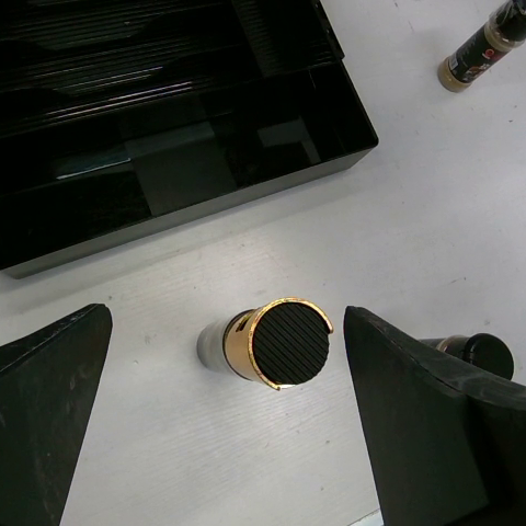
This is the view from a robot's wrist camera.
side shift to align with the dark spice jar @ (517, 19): Right 248 mm
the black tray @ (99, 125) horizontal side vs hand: Left
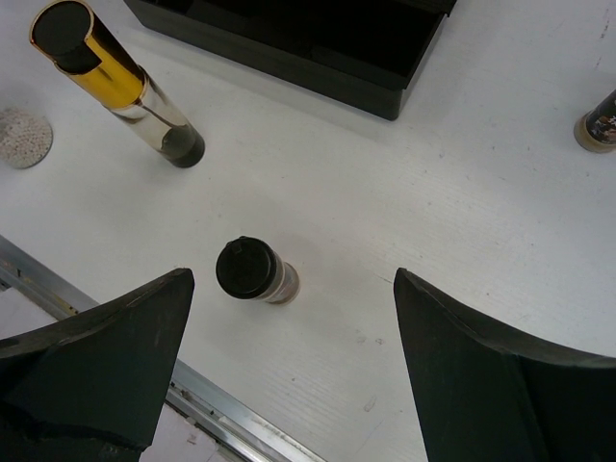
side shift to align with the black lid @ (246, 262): Left 34 mm
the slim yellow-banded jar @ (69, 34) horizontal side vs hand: Left
